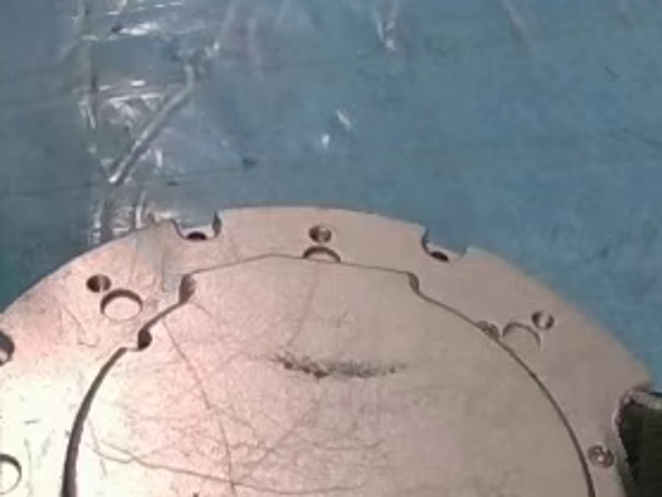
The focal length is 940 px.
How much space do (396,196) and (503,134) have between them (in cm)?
2.8

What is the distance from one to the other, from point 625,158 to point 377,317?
0.348ft

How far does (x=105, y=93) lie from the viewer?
0.672ft

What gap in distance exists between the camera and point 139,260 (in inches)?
4.44

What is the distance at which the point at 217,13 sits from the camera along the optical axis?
0.738ft

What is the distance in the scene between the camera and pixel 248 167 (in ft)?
0.63

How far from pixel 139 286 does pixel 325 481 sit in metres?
0.04

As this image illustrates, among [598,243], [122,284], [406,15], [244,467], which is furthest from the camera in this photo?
[406,15]

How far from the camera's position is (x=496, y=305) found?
0.11 metres

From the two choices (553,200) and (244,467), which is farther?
(553,200)

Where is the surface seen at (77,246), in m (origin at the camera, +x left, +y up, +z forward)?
(0.048, 0.000, 0.175)

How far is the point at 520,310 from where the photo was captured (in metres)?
0.11

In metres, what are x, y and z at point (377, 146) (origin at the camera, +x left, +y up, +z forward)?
(-0.009, 0.020, 0.196)

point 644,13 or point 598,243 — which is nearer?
point 598,243

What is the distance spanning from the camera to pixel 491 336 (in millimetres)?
110

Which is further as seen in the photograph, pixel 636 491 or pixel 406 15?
pixel 406 15

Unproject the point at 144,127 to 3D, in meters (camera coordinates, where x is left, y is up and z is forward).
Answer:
(0.040, 0.026, 0.198)

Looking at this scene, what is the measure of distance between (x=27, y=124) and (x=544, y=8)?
4.72 inches

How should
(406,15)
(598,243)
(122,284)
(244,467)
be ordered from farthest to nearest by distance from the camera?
(406,15) > (598,243) > (122,284) > (244,467)

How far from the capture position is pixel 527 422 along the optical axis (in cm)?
9.7

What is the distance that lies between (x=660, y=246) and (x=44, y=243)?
11.3cm

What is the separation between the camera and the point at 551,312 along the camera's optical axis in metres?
0.12
